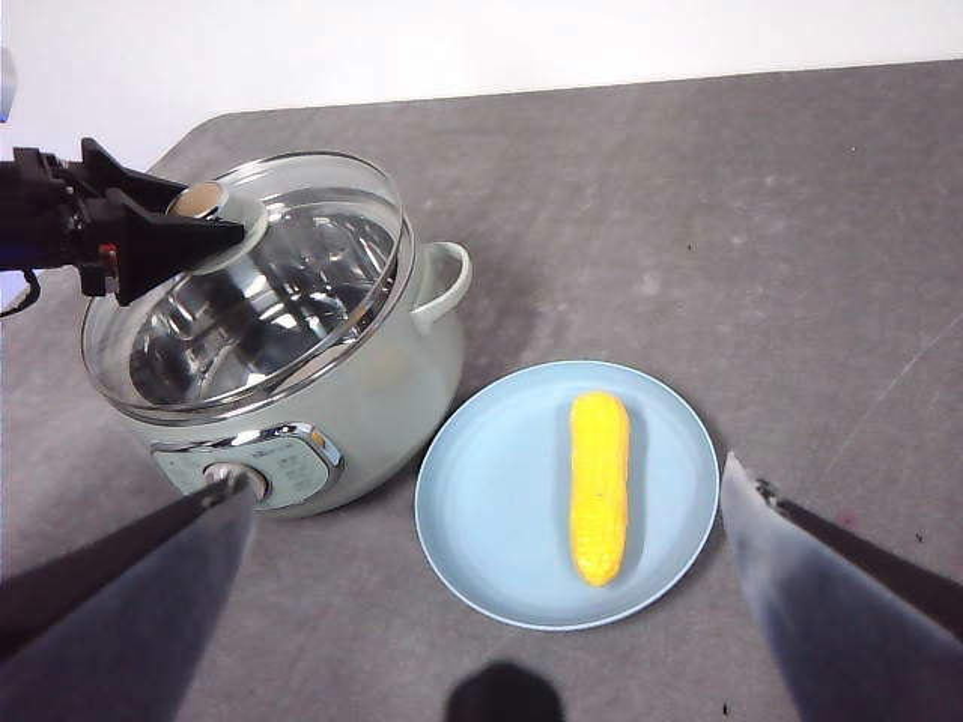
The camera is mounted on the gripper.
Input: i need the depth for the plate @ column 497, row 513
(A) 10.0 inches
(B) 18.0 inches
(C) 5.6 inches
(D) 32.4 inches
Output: B
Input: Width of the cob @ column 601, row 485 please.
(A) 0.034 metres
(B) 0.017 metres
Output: A
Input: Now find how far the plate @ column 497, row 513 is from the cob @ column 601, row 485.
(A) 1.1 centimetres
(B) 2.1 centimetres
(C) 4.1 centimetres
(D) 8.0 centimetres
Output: D
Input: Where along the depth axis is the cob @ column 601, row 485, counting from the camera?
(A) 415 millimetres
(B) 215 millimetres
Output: A
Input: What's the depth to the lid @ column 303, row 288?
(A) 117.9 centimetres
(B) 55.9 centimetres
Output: B
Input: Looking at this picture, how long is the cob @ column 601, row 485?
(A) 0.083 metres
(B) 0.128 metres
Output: B
